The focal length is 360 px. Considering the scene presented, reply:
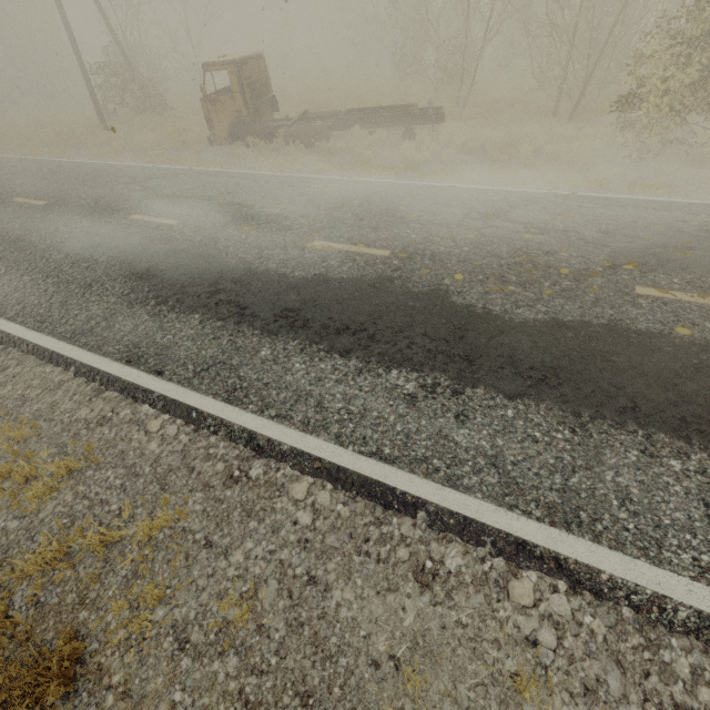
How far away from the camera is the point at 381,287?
529 centimetres

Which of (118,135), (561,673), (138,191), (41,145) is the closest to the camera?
(561,673)

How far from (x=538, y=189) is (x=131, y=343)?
8363mm

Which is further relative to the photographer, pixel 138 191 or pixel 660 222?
pixel 138 191

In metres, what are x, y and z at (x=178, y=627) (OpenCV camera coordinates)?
(-1.36, 2.10, 2.73)

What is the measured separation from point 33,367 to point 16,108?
3347cm

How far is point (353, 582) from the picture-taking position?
112 inches

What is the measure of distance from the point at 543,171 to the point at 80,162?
15.6 meters

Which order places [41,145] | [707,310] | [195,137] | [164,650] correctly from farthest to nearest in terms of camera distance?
1. [41,145]
2. [195,137]
3. [707,310]
4. [164,650]

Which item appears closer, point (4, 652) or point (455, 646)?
point (455, 646)

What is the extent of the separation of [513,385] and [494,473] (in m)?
1.06

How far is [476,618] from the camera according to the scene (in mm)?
2605

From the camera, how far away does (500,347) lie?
420 centimetres

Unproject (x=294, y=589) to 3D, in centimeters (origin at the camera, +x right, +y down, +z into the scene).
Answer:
(-48, 188, 284)

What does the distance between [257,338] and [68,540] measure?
279cm

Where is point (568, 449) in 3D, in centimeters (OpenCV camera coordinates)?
(196, 87, 326)

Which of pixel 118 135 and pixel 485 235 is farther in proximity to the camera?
pixel 118 135

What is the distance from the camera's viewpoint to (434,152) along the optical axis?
412 inches

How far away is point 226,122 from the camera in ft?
38.5

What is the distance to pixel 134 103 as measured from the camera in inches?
719

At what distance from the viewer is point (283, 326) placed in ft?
16.1

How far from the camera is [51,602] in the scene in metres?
2.93

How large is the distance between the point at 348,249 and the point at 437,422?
376cm
